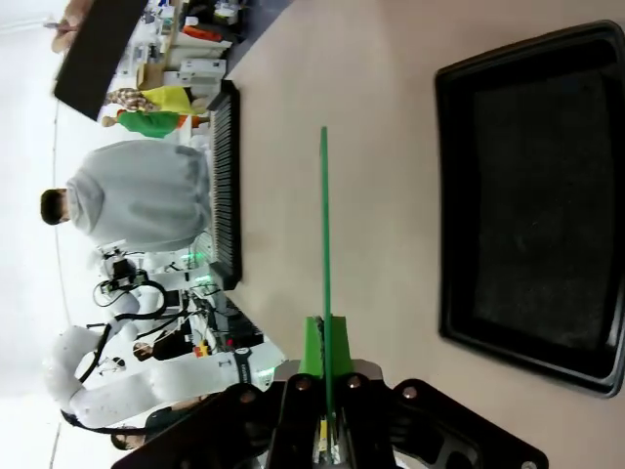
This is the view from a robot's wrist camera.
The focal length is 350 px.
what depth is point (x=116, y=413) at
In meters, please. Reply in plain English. It's about 0.75m away.
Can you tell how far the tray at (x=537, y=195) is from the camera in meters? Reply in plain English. Its depth is about 0.18m.
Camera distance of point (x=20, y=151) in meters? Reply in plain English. Approximately 3.57m.
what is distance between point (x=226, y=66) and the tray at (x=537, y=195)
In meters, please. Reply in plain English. 5.08m
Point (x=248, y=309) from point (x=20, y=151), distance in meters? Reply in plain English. Just about 5.05m.
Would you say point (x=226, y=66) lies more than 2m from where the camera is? Yep.
